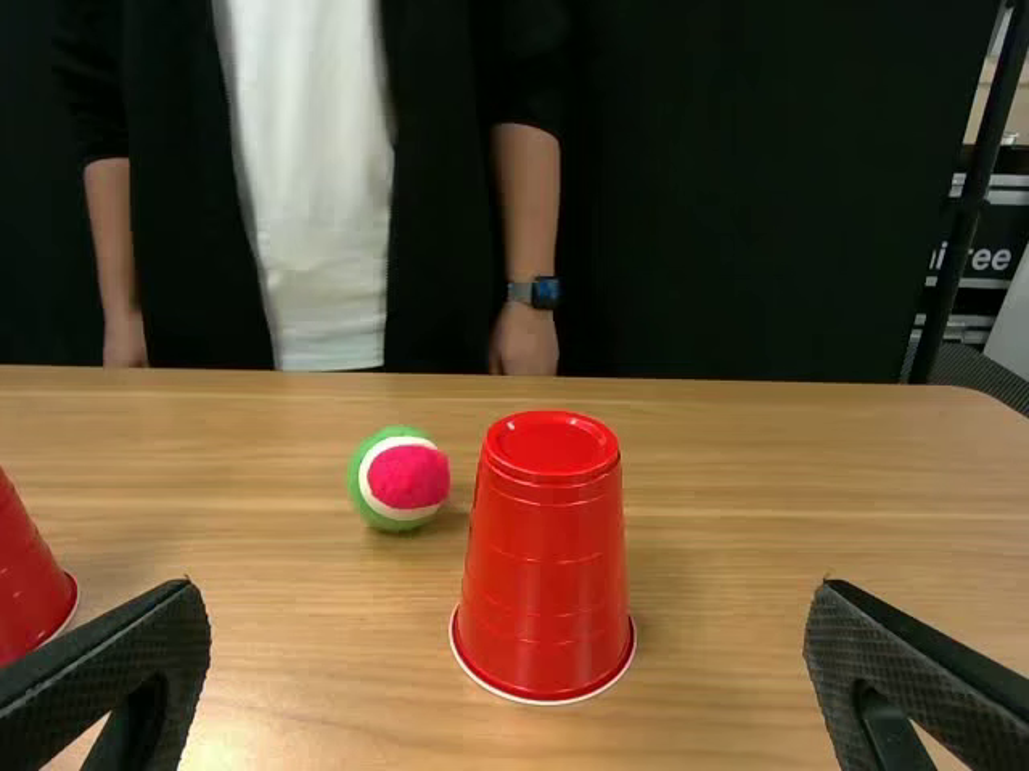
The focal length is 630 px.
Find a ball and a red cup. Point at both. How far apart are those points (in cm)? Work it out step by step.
Ball: at (397, 481), depth ~ 37.3 cm
Red cup: at (541, 625), depth ~ 27.9 cm
Difference across the image ~ 9.5 cm
Depth difference = 37.3 - 27.9 = 9.4 cm
Distance = sqrt(difference across the image**2 + depth difference**2) = sqrt(9.5**2 + 9.4**2) = 13.4 cm
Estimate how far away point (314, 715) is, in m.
0.280
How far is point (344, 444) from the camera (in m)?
0.509
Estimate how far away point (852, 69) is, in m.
0.779
